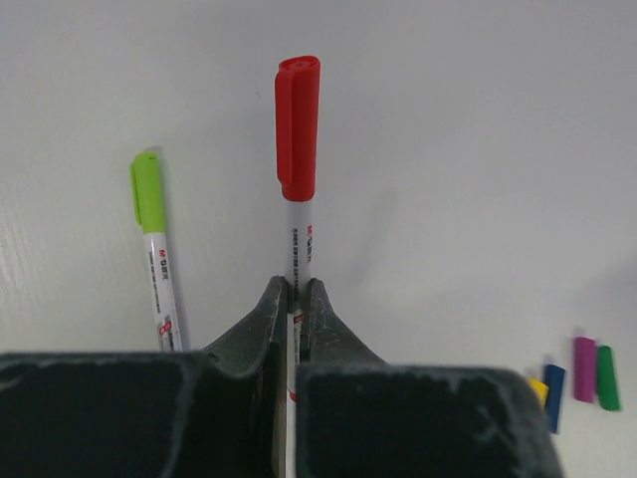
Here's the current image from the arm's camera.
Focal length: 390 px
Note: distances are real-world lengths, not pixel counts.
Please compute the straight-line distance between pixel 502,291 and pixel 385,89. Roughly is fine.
6in

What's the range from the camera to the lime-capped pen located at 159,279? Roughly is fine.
8in

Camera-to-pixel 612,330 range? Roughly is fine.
11in

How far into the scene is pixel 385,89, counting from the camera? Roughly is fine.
10in

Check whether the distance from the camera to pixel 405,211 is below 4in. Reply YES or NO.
NO

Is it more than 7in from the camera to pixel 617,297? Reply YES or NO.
YES

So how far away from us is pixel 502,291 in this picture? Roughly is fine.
10in

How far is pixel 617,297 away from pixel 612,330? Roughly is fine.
1in

